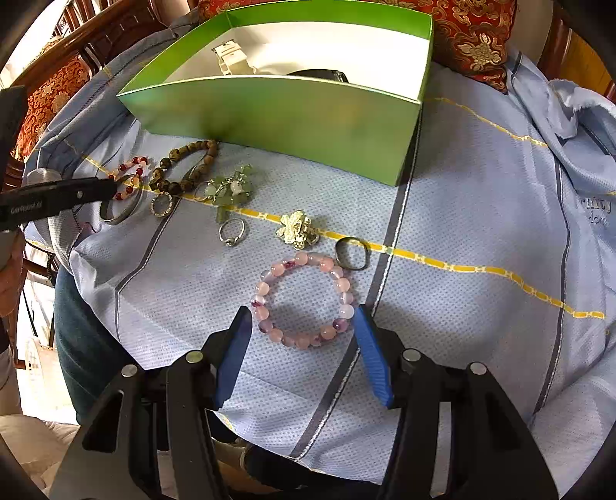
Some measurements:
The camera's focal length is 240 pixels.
Find the distance between the point at (243,165) and the camera. In cm, please. Number only.
=> 16.9
Tell me which of the point at (280,302) and the point at (219,134) is more distant from the lens.
=> point at (219,134)
Find the depth of the point at (290,128). In cm, please. Number only.
=> 13.4
How far into the scene is the point at (248,365), counting from the camera (cm)? Number only.
=> 12.0
The point at (271,272) or the point at (121,203): which one is nearer the camera?
=> point at (271,272)
